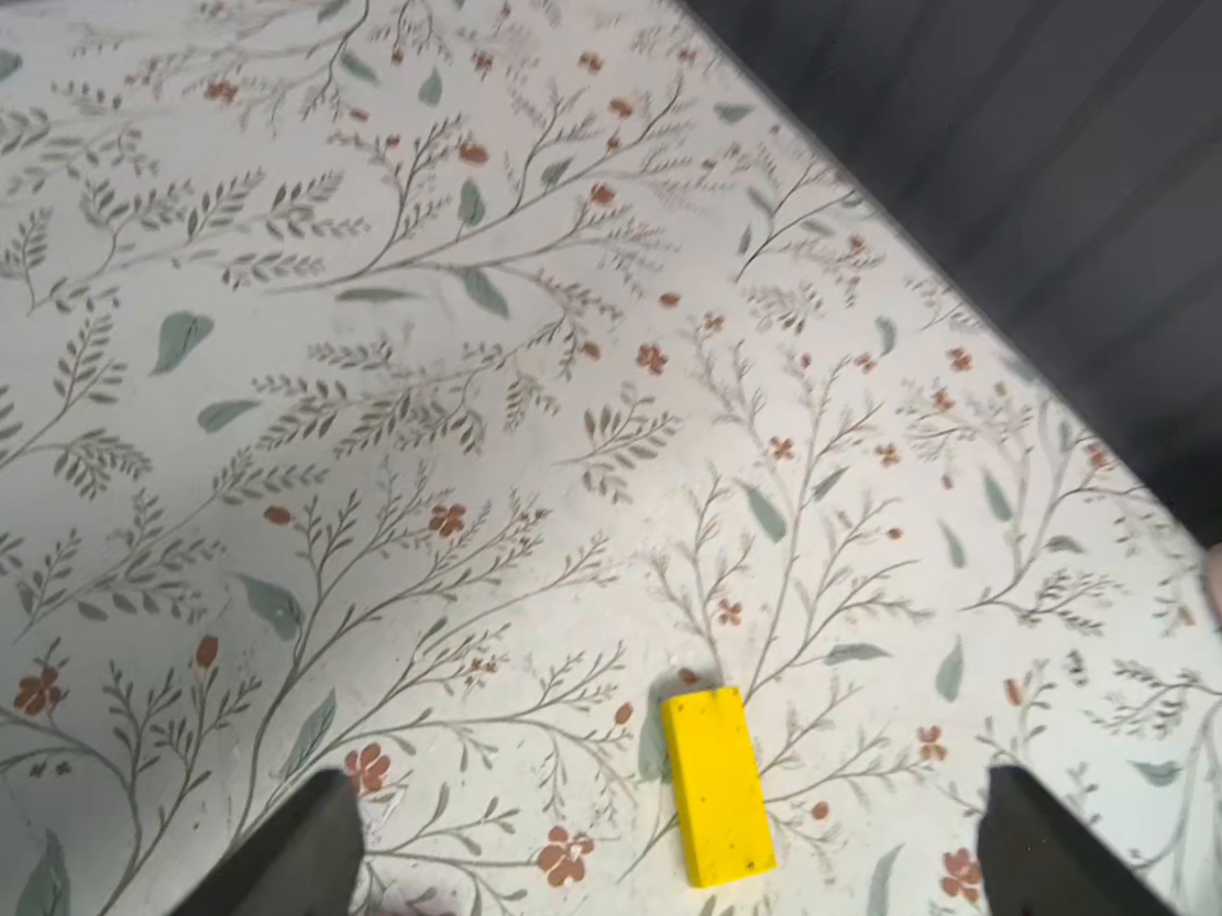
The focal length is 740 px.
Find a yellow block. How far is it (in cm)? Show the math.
Pixel: (726, 836)
Edge pixels: (675, 795), (758, 779)
Apparent span = √((758 - 675)² + (795 - 779)²) = 85 px
Actual span ≈ 3.2 cm
Distance from the camera = focal length × actual span / apparent span = 740 × 3.2 / 85 = 27.9 cm
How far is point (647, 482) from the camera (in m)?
0.345
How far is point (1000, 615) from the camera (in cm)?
36.8
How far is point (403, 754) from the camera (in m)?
0.263
